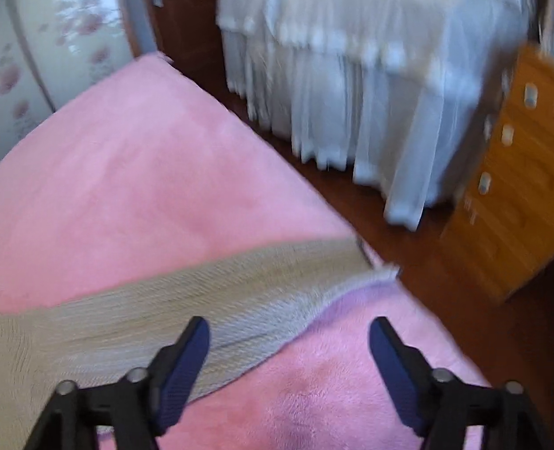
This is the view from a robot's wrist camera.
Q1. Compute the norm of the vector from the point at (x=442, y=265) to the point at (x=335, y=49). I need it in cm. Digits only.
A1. 77.8

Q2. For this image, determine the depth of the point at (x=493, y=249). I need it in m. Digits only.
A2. 0.626

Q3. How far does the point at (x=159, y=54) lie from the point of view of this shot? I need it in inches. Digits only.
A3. 39.1

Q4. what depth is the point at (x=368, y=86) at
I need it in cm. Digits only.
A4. 67.9

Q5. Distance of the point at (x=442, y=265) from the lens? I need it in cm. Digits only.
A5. 79.3

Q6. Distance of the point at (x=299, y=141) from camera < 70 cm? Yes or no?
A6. no

